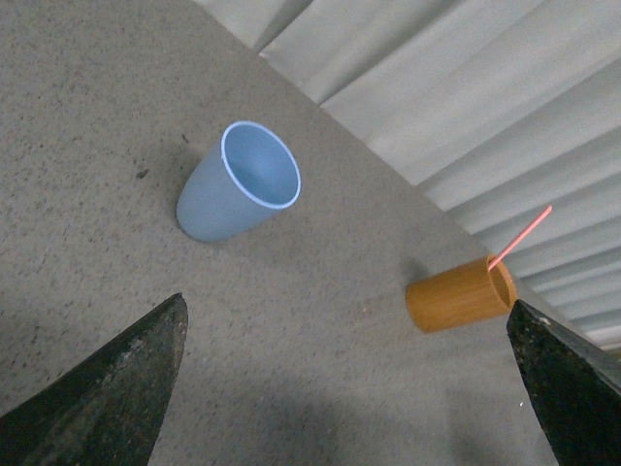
Does reaching the squat brown-orange bamboo-look cylindrical holder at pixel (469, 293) mean moving the hand left or right?
Options: right | left
right

how far forward must the claw go to be level with the squat brown-orange bamboo-look cylindrical holder
Options: 12.6 inches | 83.1 inches | 44.3 inches | 23.6 inches
12.6 inches

